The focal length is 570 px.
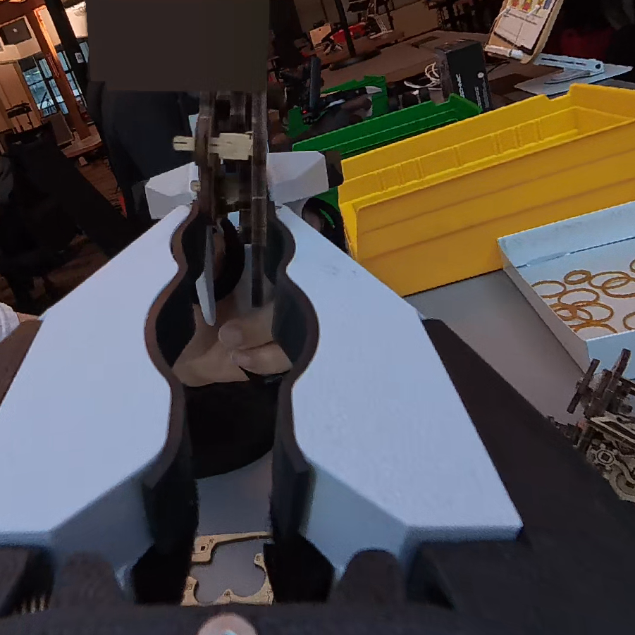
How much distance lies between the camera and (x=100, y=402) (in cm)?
7.8

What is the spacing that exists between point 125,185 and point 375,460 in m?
1.25

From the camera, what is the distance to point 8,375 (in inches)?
3.12

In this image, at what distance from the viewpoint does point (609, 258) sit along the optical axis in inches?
20.38

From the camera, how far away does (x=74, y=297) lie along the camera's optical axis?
9.5cm

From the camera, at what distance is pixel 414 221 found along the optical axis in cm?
52.1

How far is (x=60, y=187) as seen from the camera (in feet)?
4.13

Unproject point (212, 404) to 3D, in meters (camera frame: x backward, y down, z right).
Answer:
(-0.442, 0.065, -0.087)

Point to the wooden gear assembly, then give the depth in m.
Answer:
(229, 158), 0.122 m

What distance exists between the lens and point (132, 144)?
1.09m

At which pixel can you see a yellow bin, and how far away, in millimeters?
[513, 194], 516 millimeters

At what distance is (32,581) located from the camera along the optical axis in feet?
0.20

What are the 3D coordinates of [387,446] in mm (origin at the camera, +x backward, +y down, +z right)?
(-78, 16, 8)
